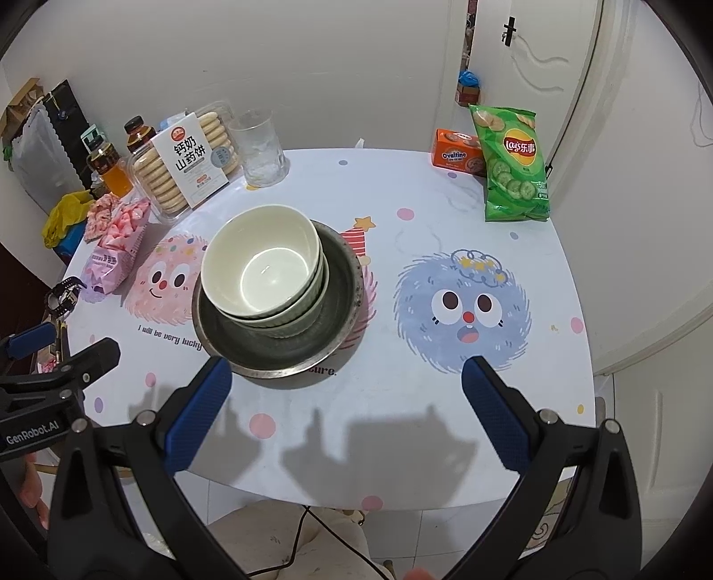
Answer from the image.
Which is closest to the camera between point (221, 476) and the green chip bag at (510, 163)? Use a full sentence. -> Between the green chip bag at (510, 163) and point (221, 476), the nearer to the camera turns out to be point (221, 476).
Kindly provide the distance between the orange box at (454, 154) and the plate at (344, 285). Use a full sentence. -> The distance of the orange box at (454, 154) from the plate at (344, 285) is about 315 mm.
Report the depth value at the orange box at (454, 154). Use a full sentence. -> The range from the camera to the orange box at (454, 154) is 409 mm.
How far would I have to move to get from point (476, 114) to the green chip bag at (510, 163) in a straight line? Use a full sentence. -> Measured in 3D, the distance from point (476, 114) to the green chip bag at (510, 163) is 94 mm.
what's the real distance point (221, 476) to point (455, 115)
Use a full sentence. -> Measured point to point, point (221, 476) and point (455, 115) are 2649 mm apart.
